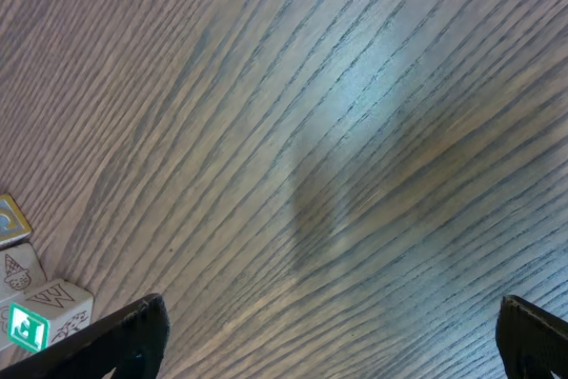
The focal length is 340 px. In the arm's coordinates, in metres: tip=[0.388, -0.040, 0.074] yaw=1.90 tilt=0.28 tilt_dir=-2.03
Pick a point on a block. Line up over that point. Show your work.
Block: at (49, 312)
Where the gripper would land: (364, 219)
Offset right in the picture ~ -0.191 m
Offset up in the picture ~ -0.068 m
Picture right, in the arm's axes = (cos(yaw), sin(yaw)) = (cos(1.90), sin(1.90)) = (-0.323, 0.946)
Picture up, in the arm's axes = (-sin(yaw), cos(yaw)) = (-0.946, -0.323)
Move = offset right * picture right + offset up * picture up = -0.191 * (-0.323, 0.946) + (-0.068) * (-0.946, -0.323) = (0.126, -0.159) m
Goal = tip + move = (0.388, -0.040) + (0.126, -0.159) = (0.514, -0.199) m
Length of the move = sqrt(0.126**2 + (-0.159)**2) = 0.203 m
Lined up before the move (within 0.02 m)? 0.203 >= 0.02, so no
